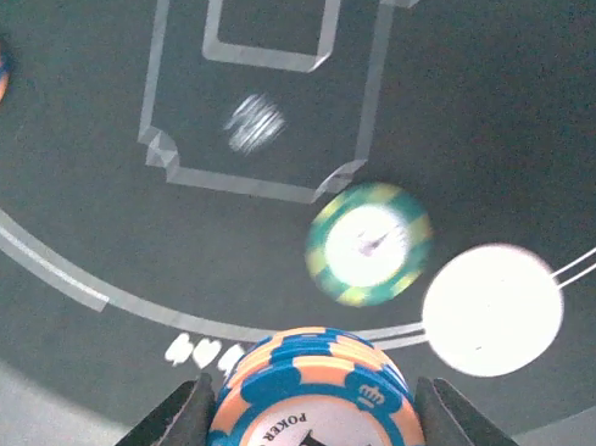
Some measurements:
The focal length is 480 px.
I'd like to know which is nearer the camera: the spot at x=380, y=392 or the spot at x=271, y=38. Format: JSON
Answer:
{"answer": "spot at x=380, y=392"}
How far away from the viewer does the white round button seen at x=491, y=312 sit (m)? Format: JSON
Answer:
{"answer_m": 0.174}
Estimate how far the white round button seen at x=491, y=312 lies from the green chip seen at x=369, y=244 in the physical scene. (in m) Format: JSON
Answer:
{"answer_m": 0.054}
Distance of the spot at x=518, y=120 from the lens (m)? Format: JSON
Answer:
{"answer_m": 0.178}
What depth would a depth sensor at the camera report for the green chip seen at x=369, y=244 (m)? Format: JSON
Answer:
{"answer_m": 0.165}
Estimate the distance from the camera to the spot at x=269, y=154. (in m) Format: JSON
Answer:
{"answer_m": 0.186}
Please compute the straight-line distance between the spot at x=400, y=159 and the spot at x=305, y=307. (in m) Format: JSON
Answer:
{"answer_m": 0.068}
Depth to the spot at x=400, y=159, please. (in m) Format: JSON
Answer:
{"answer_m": 0.182}
